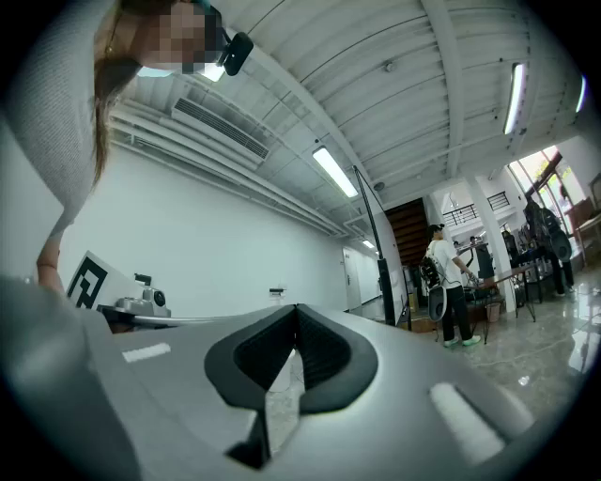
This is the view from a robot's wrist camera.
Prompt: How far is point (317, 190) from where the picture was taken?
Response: Approx. 8.3 ft

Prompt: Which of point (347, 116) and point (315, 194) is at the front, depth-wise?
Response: Point (347, 116)

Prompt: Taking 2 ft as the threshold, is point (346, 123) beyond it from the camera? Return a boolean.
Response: True

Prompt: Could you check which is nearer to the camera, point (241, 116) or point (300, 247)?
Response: Point (241, 116)

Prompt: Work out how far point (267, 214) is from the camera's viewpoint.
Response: Approx. 7.8 ft

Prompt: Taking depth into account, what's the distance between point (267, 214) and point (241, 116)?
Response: Approx. 4.9 ft

